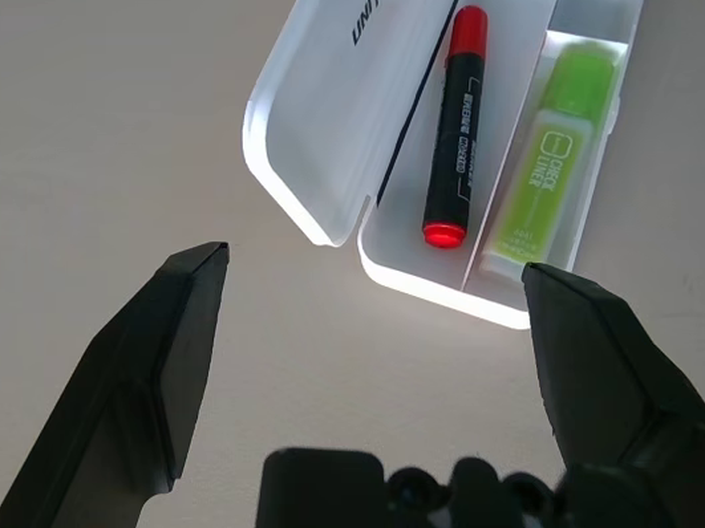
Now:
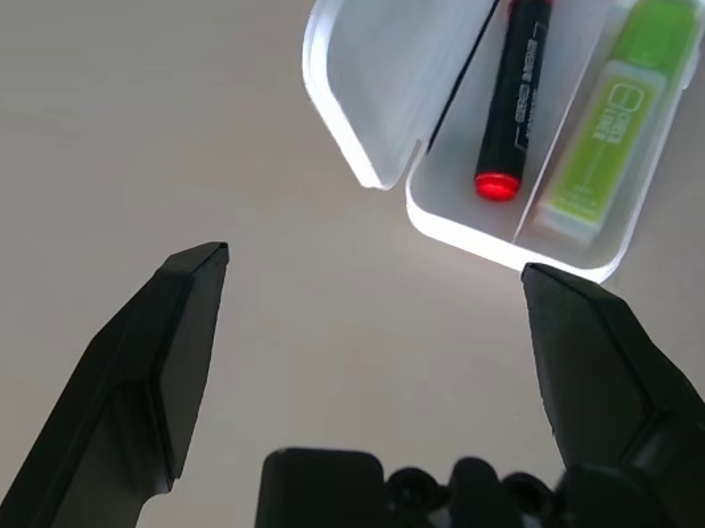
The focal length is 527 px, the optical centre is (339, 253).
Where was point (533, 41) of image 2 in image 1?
[468, 95]
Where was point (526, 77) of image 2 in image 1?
[464, 130]
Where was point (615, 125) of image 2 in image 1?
[548, 171]
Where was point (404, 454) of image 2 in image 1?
hidden
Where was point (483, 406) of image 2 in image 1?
[445, 451]
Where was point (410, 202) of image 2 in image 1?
[363, 255]
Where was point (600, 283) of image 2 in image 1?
hidden
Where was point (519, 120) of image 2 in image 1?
[461, 170]
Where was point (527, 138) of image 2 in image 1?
[470, 187]
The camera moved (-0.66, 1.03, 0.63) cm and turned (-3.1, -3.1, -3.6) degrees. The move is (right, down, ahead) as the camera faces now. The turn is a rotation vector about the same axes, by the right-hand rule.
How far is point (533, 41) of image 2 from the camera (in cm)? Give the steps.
In image 1: (468, 95)
Lens distortion: small
With the camera's turn undone = (468, 95) rotated by (3.1, 3.1, 3.6) degrees = (512, 70)
Shift in y = 70 - 41 = 29 px
Pixels from centre = 70 - 253 = -183 px
Depth = (focal length * move down - pixels from centre * move ahead) / shift = (527 * 1.03 - (-183) * 0.63) / 29 = (542.81 - (-115.29)) / 29 = 658.1 / 29 = 22.7 cm
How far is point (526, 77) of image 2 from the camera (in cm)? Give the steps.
In image 1: (464, 130)
Lens distortion: small
With the camera's turn undone = (464, 130) rotated by (3.1, 3.1, 3.6) degrees = (505, 107)
Shift in y = 107 - 77 = 30 px
Pixels from centre = 107 - 253 = -146 px
Depth = (focal length * move down - pixels from centre * move ahead) / shift = (527 * 1.03 - (-146) * 0.63) / 30 = (542.81 - (-91.98)) / 30 = 634.79 / 30 = 21.2 cm
